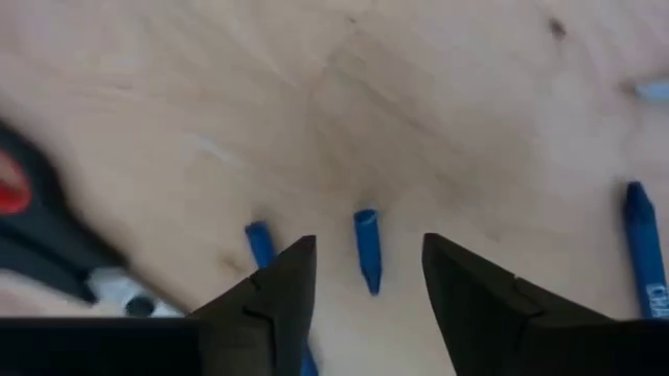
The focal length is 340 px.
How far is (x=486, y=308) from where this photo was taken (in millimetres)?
68

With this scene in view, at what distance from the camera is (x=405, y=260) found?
0.123 meters

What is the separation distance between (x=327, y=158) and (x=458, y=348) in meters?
0.066

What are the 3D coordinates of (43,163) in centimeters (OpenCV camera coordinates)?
(-10.3, -0.9, 11.8)

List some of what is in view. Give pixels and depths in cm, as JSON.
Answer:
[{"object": "loose blue pen", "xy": [367, 249], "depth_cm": 11.9}]

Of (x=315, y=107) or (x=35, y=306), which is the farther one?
(x=35, y=306)

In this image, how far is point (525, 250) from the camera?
11.8 centimetres

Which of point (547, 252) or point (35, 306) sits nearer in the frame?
point (547, 252)

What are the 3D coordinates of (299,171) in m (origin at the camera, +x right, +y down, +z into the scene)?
(-0.012, -0.006, 0.114)

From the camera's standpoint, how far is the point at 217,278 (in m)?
0.131

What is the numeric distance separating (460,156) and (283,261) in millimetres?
65

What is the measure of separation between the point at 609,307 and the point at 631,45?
9.1 centimetres

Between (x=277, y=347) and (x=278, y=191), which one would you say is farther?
(x=278, y=191)

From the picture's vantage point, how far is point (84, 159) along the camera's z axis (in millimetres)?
118

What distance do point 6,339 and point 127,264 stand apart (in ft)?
0.354

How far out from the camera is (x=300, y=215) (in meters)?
0.120

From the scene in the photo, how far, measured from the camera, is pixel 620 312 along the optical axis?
0.124 m

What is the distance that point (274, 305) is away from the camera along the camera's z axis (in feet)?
0.203
